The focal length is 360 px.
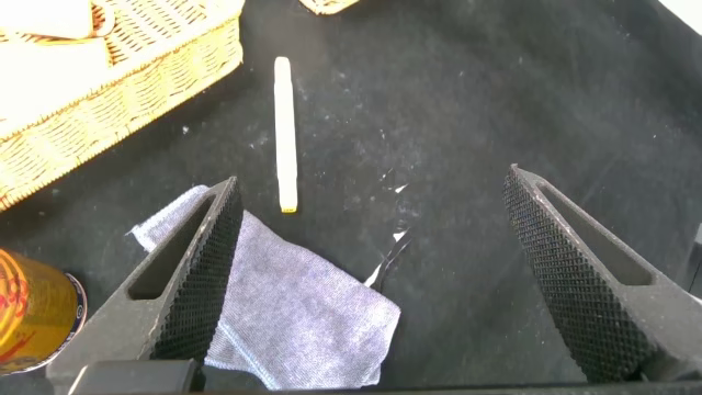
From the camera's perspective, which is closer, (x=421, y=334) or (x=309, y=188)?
(x=421, y=334)

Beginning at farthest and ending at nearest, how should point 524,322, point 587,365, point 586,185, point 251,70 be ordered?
1. point 586,185
2. point 251,70
3. point 524,322
4. point 587,365

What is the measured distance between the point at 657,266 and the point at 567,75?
24.5cm

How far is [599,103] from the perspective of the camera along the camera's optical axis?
441mm

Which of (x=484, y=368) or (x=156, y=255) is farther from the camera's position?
(x=484, y=368)

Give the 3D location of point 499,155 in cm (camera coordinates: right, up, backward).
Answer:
(16.4, 4.3, -37.2)

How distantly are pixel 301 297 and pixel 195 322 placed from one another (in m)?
0.17

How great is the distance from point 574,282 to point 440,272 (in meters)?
0.23

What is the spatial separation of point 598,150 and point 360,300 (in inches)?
13.77

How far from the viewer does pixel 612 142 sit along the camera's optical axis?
421 millimetres

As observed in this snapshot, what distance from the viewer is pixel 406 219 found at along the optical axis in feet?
1.05

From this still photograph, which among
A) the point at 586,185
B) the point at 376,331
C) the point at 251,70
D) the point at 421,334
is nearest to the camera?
the point at 376,331

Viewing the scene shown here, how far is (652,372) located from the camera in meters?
0.07

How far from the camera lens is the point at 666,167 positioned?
1.395 feet

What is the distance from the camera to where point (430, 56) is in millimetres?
402

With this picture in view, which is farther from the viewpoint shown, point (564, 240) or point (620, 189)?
point (620, 189)

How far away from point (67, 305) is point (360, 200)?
8.58 inches

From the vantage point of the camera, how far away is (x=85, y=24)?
0.28m

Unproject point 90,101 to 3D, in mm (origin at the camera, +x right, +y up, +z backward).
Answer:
(-169, 63, -234)

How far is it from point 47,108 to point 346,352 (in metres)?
0.24

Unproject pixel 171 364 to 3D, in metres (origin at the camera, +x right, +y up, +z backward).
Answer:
(-0.030, -0.029, -0.061)

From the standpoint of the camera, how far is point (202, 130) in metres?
0.30

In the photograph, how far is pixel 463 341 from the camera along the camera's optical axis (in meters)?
0.29
